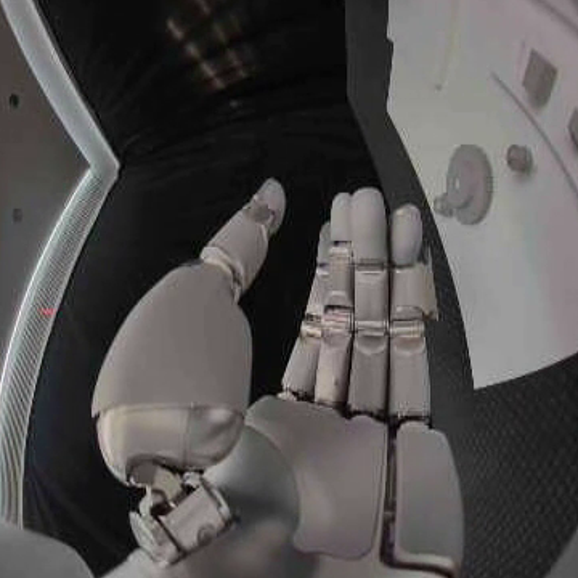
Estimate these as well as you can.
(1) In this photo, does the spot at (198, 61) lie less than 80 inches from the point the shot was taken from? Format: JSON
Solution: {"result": true}
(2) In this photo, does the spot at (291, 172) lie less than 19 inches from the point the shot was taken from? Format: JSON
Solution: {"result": false}
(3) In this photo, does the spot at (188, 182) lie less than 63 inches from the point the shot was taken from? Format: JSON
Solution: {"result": true}
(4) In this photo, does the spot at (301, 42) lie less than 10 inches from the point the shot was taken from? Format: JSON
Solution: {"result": false}
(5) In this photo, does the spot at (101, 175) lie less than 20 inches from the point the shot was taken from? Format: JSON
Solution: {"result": false}
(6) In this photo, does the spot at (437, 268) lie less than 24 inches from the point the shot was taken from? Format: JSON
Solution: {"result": true}
